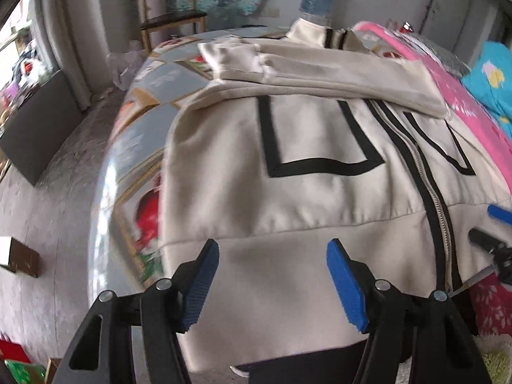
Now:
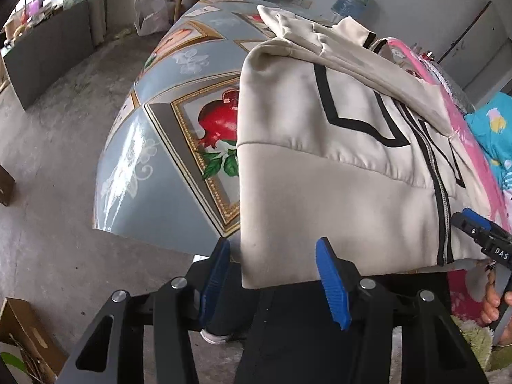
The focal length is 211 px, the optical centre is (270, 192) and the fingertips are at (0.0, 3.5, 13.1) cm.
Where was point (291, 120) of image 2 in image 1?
[211, 200]
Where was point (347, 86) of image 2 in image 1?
[299, 111]
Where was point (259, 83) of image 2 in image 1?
[181, 160]
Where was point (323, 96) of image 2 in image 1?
[266, 139]
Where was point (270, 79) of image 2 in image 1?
[197, 147]
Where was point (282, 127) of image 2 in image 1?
[199, 215]
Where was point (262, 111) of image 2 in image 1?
[179, 201]
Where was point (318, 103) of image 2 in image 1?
[256, 154]
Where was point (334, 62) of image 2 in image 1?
[282, 85]
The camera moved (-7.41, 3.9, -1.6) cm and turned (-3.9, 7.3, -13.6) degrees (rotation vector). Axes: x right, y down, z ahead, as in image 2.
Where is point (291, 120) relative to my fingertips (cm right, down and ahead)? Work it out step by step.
Same point in image 1: (211, 200)
Lens distortion: small
With the camera's turn undone = (211, 200) rotated by (3.9, -7.3, 13.6) degrees = (182, 168)
Disparity in x = 182 − 291 = -109 px
Pixels from centre = 182 − 270 = -88 px
Depth = (focal length × move right − pixels from centre × move ahead) / disparity = (211 × (-7.41) − (-88) × (-1.6)) / (-109) = (-1563.51 − 140.8) / (-109) = -1704.31 / (-109) = 15.6 cm
Right of the camera ≈ 1.6 cm
Down from the camera ≈ -5.6 cm
Offset = (right, down, depth) − fingertips = (1.6, -5.6, 15.6) − (0.0, 3.5, 13.1) = (1.6, -9.1, 2.5) cm
Is that point where the fingertips would close? no
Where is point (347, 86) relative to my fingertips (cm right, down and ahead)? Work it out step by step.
Same point in image 1: (299, 111)
Lens distortion: too large to triangulate
Estimated depth ≈ 23.3 cm
Right of the camera ≈ 9.9 cm
Down from the camera ≈ -13.6 cm
Offset = (right, down, depth) − fingertips = (9.9, -13.6, 23.3) − (0.0, 3.5, 13.1) = (9.9, -17.1, 10.2) cm
Is that point where the fingertips would close? no
